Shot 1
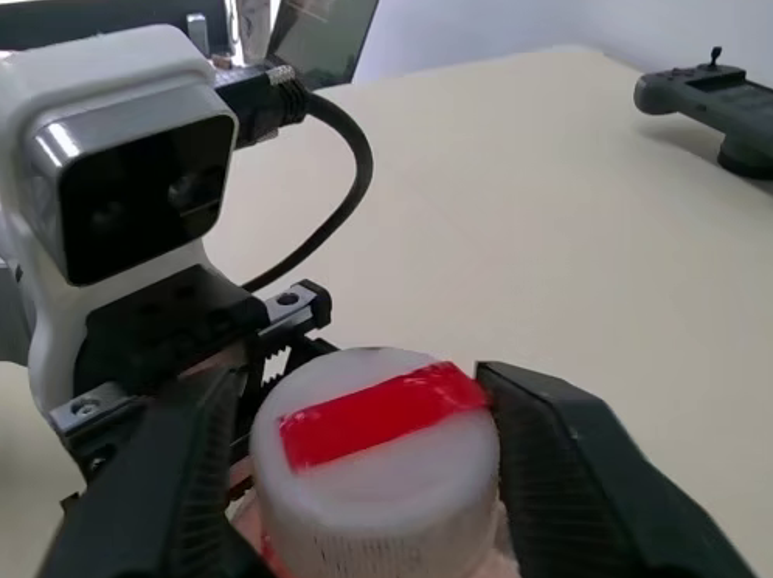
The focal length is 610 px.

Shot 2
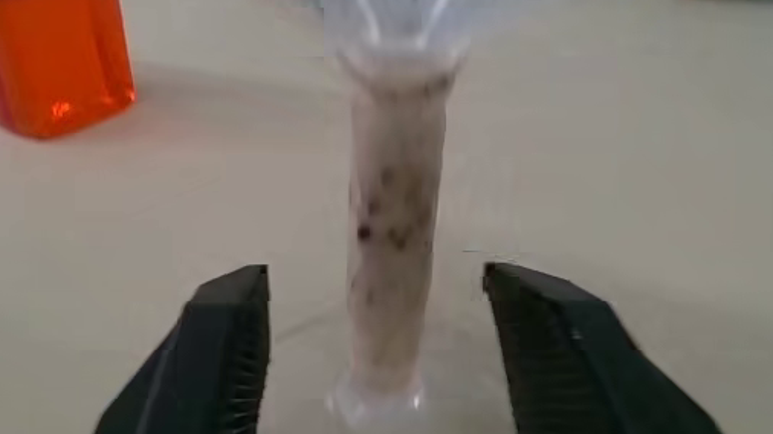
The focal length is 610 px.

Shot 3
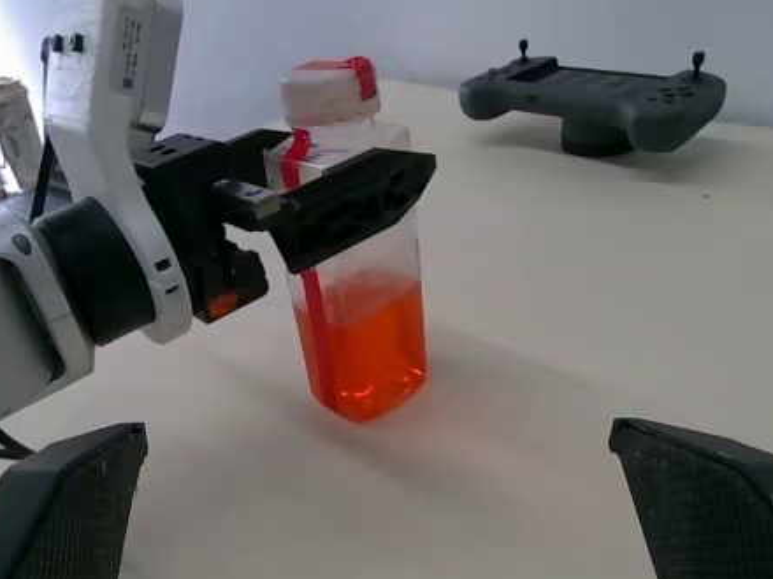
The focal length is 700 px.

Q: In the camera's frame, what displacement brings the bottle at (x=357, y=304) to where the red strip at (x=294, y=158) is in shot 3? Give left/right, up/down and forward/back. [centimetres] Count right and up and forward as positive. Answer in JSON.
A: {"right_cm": -2.6, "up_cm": 5.0, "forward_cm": -3.8}
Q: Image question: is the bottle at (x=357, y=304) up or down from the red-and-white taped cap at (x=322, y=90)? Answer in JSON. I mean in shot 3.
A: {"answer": "down"}
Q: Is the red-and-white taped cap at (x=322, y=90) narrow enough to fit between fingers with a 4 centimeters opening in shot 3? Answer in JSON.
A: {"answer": true}
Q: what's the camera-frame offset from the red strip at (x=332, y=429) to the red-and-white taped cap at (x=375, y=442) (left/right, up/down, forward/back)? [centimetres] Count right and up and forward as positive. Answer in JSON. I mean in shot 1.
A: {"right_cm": 0.6, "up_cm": -0.2, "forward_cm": -0.2}
